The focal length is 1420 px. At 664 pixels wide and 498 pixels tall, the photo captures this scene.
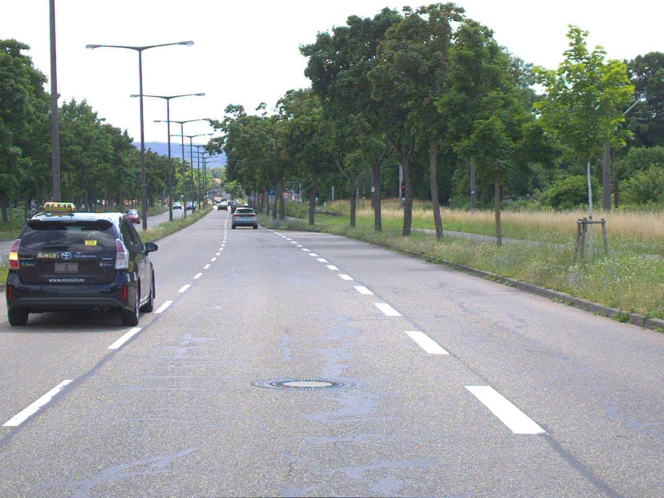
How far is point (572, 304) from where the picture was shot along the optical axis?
24.8 meters

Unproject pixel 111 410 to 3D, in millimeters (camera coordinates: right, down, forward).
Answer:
(-1749, 1269, 11250)

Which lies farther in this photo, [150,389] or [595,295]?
[595,295]

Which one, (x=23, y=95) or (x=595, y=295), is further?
(x=23, y=95)

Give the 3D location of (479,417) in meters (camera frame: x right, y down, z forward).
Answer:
(1.15, 1.31, 11.11)

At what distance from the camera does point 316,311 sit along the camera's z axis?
2272 cm

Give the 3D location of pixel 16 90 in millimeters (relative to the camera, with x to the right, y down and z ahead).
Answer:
(-17582, -8767, 79060)

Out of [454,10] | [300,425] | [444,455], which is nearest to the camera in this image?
[444,455]

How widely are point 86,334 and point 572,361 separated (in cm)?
626

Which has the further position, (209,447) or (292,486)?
(209,447)

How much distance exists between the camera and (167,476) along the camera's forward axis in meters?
8.46

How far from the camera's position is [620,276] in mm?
24786

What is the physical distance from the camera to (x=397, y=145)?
246 feet

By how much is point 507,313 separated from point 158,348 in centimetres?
789

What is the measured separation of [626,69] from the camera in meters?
30.3

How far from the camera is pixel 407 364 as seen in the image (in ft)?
49.0

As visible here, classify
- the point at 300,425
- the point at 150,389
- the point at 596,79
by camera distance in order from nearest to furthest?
1. the point at 300,425
2. the point at 150,389
3. the point at 596,79

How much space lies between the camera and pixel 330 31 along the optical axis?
67185mm

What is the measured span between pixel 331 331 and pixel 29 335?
3883 millimetres

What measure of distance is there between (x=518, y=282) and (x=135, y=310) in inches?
602

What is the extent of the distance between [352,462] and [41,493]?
212 cm

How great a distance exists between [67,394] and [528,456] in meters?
4.54

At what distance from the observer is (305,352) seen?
16.1 meters
